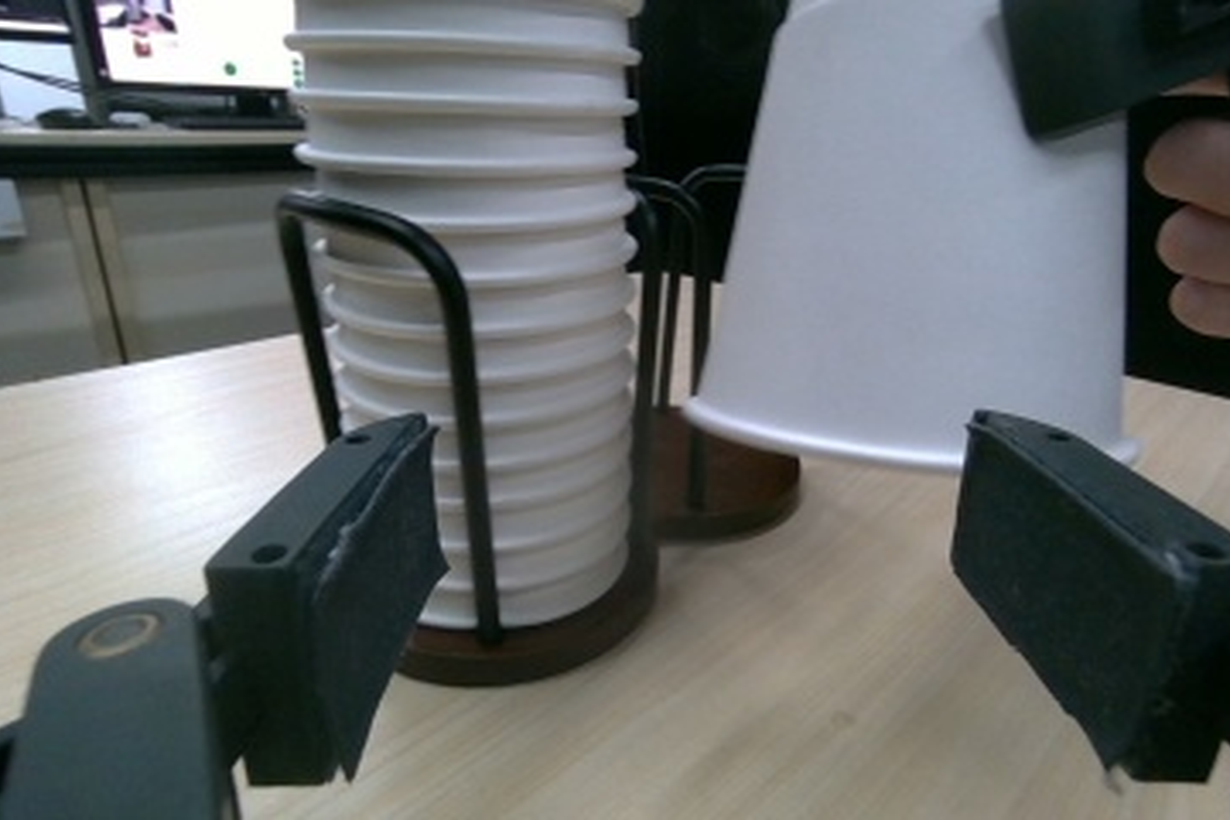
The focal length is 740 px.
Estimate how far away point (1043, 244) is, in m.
0.124
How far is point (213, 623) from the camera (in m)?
0.064
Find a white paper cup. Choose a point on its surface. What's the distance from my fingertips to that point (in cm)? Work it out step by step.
Where the fingertips would meet: pixel (689, 460), depth: about 11.4 cm
White paper cup: pixel (931, 223), depth: about 12.4 cm
Forward = object depth - fingertip depth = 12.4 - 11.4 = 1.0 cm
Right of the fingertips: about 4.2 cm
Down from the fingertips: about -3.9 cm
Straight-line distance = sqrt(forward^2 + right^2 + down^2) = sqrt(1.0^2 + 4.2^2 + (-3.9)^2) = 5.8 cm
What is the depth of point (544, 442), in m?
0.195
